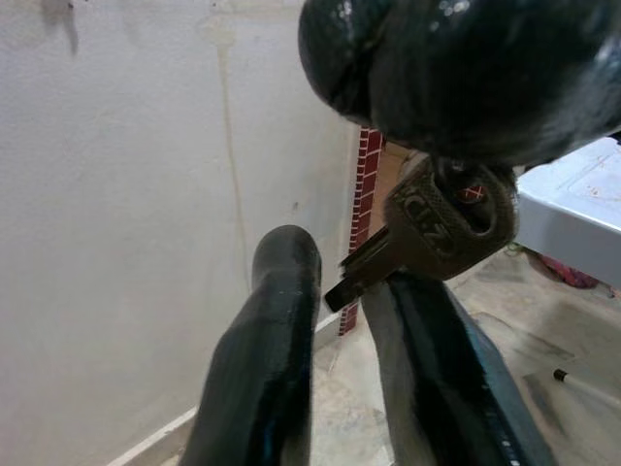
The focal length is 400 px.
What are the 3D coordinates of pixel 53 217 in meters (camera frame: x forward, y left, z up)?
(0.485, 0.324, 0.024)

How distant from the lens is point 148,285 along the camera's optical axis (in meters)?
0.63

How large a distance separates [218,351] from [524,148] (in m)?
0.06

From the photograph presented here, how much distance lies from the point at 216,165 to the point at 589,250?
1.649 feet

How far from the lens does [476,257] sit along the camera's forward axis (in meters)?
0.07

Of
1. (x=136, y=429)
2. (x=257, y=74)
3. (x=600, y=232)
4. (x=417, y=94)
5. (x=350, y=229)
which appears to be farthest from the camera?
(x=350, y=229)

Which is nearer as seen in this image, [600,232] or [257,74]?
[600,232]

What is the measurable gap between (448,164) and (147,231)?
58.4 centimetres

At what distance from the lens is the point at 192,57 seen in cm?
51.9

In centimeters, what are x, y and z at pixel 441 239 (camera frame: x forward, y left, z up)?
(7.2, -2.4, 0.0)

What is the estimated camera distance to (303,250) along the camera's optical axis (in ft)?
0.28

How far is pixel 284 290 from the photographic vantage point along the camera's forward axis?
0.07m

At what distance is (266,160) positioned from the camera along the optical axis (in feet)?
2.27

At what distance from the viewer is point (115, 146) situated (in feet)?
1.64

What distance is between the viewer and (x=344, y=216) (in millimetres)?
935

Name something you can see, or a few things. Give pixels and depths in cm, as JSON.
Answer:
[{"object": "brass key", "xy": [427, 233], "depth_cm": 7.3}]

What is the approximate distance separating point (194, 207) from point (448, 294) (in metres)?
0.59

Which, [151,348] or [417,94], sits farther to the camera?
[151,348]
